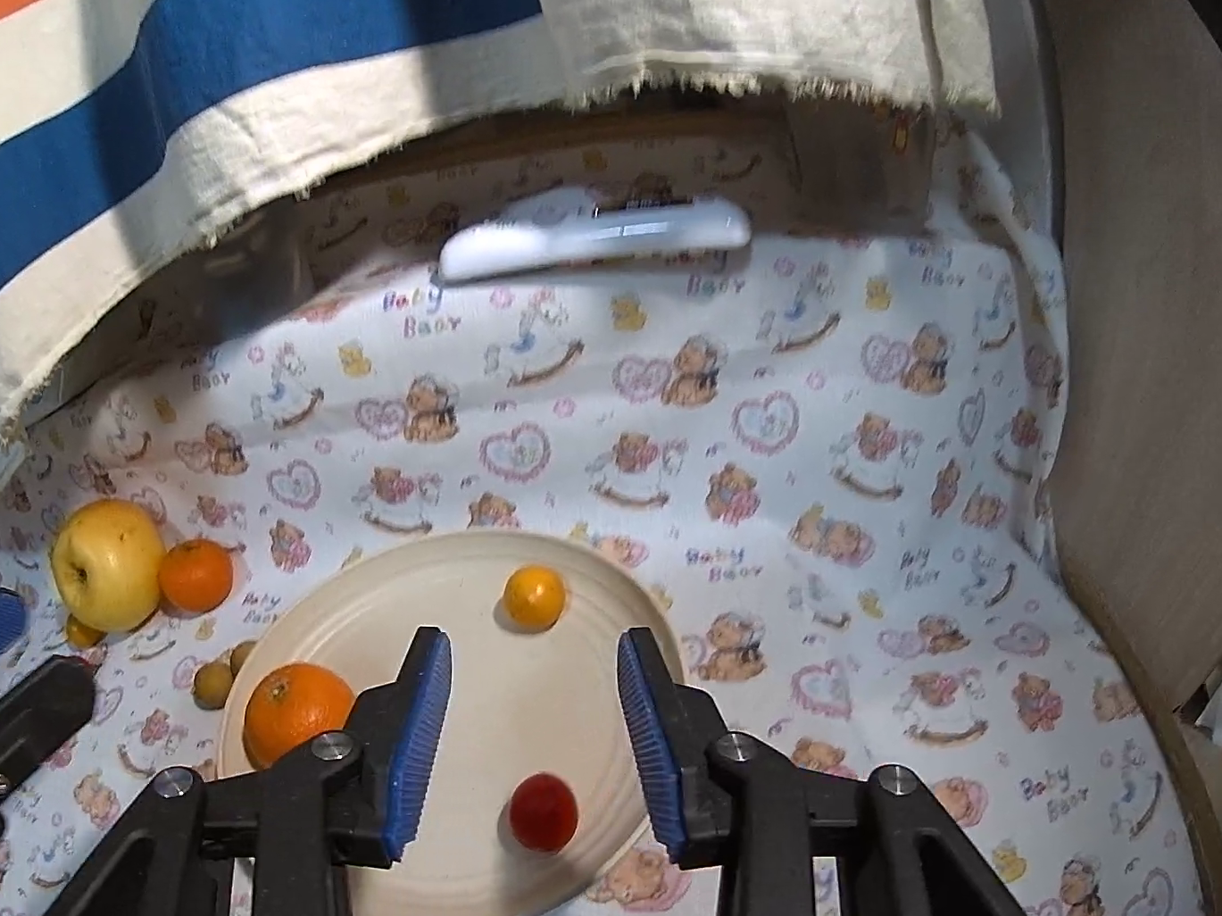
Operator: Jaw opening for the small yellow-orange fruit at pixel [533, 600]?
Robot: My estimate is 0.028m.
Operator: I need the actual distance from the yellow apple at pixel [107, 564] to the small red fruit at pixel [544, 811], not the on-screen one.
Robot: About 0.286m.
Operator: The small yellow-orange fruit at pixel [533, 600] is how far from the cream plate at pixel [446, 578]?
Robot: Straight line: 0.058m.
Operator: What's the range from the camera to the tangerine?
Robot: That's 0.287m.
